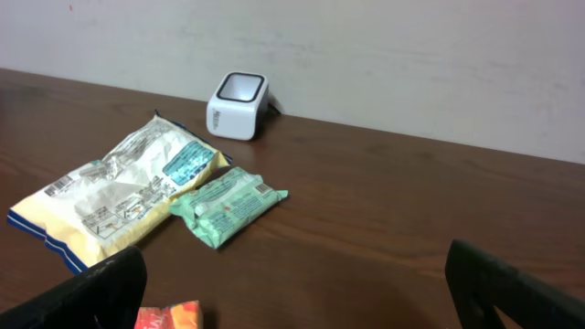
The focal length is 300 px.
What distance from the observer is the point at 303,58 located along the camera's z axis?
55.9 cm

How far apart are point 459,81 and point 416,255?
34.7cm

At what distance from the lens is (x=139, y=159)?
0.34 metres

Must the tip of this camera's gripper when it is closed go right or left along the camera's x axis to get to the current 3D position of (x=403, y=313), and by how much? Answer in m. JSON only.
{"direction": "right", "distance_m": 0.099}

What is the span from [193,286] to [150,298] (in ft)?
0.12

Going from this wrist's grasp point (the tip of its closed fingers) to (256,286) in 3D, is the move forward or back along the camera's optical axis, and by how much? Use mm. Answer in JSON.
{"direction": "forward", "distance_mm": 176}

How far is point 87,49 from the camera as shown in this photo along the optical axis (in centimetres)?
67.6

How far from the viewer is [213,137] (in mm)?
519

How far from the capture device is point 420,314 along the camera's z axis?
10.09 inches

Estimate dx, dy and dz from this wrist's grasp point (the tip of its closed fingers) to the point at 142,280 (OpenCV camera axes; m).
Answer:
(-0.045, 0.001, -0.005)

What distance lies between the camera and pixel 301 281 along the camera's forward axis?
0.28 m

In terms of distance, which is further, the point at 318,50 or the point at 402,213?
the point at 318,50

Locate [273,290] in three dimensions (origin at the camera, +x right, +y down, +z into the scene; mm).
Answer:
(-15, 116, 269)

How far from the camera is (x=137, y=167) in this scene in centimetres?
33.9

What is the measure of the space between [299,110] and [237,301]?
0.43 meters

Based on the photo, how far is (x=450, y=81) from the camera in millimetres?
513

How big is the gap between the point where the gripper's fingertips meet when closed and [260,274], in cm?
20.2

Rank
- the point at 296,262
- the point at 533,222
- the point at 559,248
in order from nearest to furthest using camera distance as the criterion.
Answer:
the point at 296,262, the point at 559,248, the point at 533,222

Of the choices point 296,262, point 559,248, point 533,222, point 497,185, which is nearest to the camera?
point 296,262

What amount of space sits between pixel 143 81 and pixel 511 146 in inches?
30.48

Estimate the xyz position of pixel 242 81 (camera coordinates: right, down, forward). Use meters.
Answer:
(-0.085, -0.147, 0.536)

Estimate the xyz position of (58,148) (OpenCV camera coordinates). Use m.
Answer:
(-0.360, -0.023, 0.457)

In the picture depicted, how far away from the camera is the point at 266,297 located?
0.26 metres

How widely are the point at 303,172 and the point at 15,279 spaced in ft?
1.08

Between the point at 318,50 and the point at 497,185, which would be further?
the point at 318,50

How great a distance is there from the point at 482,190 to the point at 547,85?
0.22 meters
